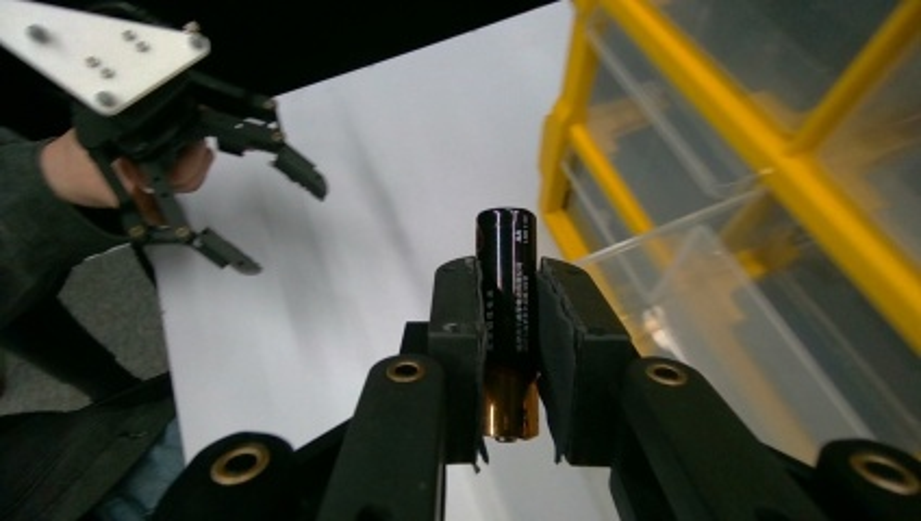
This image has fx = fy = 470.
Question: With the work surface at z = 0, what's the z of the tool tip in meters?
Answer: 0.245 meters

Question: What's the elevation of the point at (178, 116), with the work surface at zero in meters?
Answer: 0.157 meters

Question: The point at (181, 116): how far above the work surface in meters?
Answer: 0.157 meters

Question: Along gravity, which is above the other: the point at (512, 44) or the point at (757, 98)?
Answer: the point at (757, 98)

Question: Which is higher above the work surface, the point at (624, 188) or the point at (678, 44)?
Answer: the point at (678, 44)

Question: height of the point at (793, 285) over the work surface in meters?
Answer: 0.116 meters

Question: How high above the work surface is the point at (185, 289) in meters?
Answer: 0.000 meters

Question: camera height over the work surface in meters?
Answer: 0.347 meters

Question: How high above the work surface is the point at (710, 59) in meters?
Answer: 0.219 meters

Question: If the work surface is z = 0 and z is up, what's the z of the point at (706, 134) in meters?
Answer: 0.199 meters

